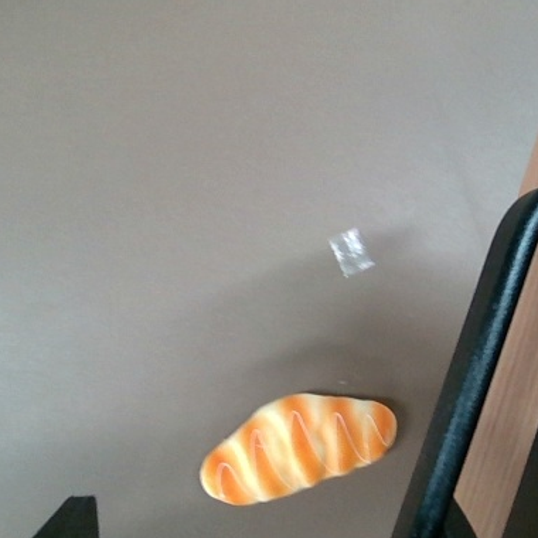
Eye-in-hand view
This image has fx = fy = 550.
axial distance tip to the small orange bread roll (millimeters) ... 184
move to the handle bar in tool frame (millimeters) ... 50 to the right / 46 up / 40 back
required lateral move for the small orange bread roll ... right
